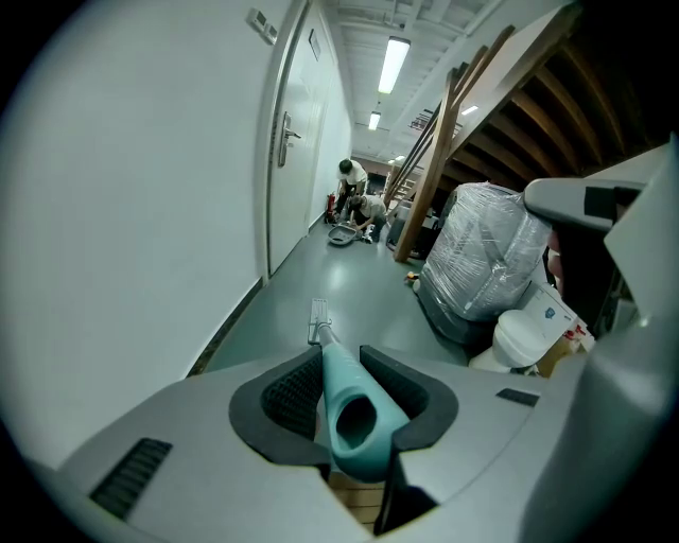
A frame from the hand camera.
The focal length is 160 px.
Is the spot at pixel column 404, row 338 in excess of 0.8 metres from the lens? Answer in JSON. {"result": true}
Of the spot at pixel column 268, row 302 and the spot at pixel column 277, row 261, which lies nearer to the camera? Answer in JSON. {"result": "spot at pixel column 268, row 302"}
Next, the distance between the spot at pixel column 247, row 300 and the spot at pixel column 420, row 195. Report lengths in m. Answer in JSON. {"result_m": 1.906}
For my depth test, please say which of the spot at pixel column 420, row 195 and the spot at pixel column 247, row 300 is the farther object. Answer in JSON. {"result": "spot at pixel column 420, row 195"}
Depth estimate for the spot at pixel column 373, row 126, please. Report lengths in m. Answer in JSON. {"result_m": 3.246}
